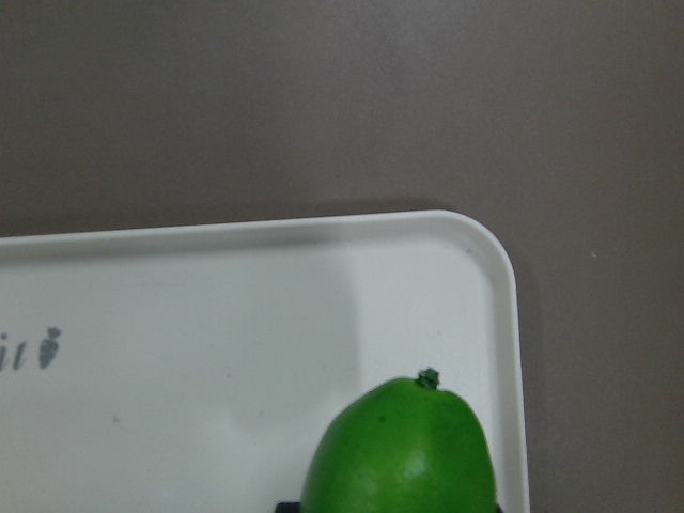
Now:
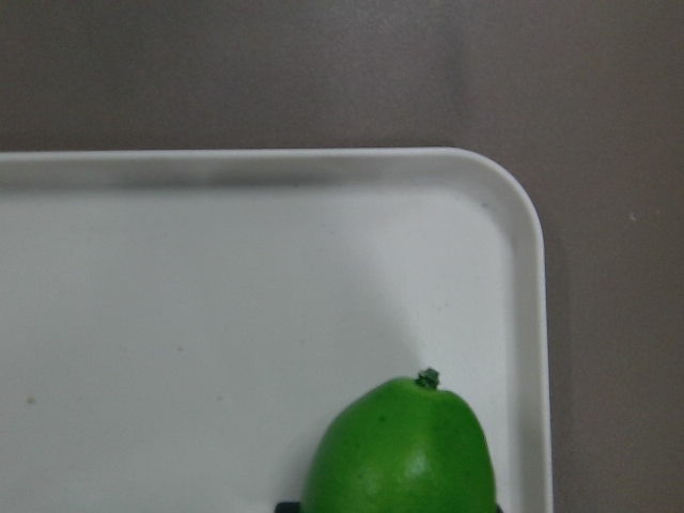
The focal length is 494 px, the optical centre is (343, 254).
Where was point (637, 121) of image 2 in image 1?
[594, 174]
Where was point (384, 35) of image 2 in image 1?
[381, 118]
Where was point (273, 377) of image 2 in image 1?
[301, 396]
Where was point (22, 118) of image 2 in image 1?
[100, 200]
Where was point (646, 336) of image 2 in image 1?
[607, 352]
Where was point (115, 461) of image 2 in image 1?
[182, 465]
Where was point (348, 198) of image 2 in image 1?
[357, 251]
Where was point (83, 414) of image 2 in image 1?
[156, 429]
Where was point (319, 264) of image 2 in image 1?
[335, 305]
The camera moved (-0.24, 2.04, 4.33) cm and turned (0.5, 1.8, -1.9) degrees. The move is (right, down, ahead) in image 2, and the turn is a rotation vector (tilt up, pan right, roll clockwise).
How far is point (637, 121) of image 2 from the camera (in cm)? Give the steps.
Match in image 1: (594, 174)
Lens distortion: small
With the camera's turn undone = (594, 174) rotated by (-0.5, -1.8, 1.9) degrees = (577, 188)
Shift in y = 188 − 121 = 67 px
Pixels from centre = 188 − 254 = -66 px
Depth = (focal length × move down − pixels from centre × move ahead) / shift = (494 × 2.04 − (-66) × 4.33) / 67 = (1007.76 − (-285.78)) / 67 = 1293.54 / 67 = 19.3 cm
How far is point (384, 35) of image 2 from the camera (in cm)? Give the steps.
Match in image 1: (381, 118)
Lens distortion: small
With the camera's turn undone = (381, 118) rotated by (-0.5, -1.8, 1.9) degrees = (370, 124)
Shift in y = 124 − 35 = 89 px
Pixels from centre = 124 − 254 = -130 px
Depth = (focal length × move down − pixels from centre × move ahead) / shift = (494 × 2.04 − (-130) × 4.33) / 89 = (1007.76 − (-562.9)) / 89 = 1570.66 / 89 = 17.6 cm
